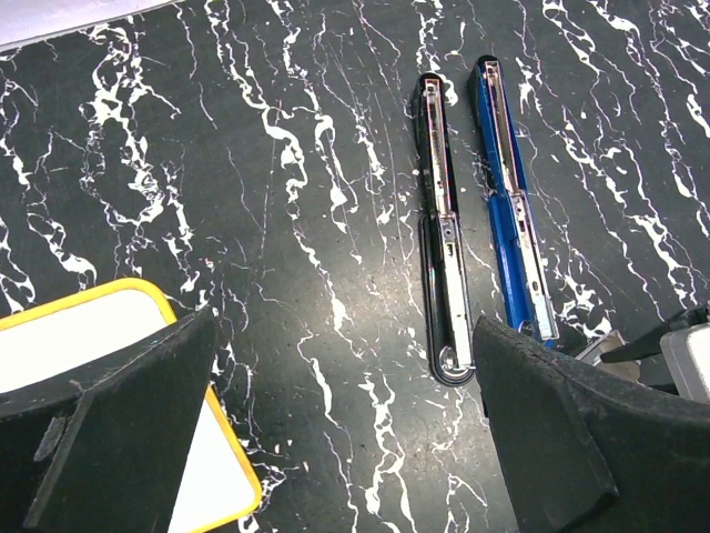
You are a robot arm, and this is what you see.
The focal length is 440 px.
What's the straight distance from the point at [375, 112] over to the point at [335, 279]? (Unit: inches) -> 6.8 in.
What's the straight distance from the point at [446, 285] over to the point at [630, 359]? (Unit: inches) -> 6.1 in.
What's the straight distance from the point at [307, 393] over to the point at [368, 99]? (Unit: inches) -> 11.4 in.
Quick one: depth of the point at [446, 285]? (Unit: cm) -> 37.6 cm.
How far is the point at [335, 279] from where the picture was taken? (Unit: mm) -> 401 mm.
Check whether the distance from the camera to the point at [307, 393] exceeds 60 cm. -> Nope.
